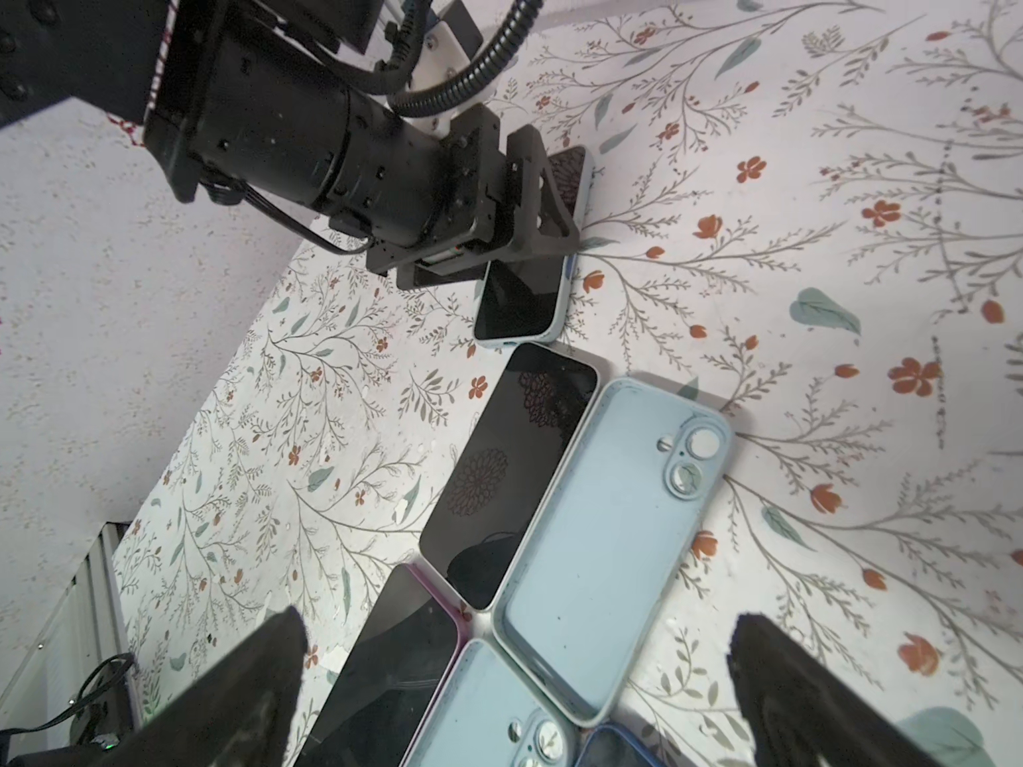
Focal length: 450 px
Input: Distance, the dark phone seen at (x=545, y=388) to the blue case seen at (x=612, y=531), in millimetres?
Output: 89mm
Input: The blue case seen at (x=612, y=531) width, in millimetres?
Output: 78mm
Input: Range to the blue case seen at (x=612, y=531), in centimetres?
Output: 23.3cm
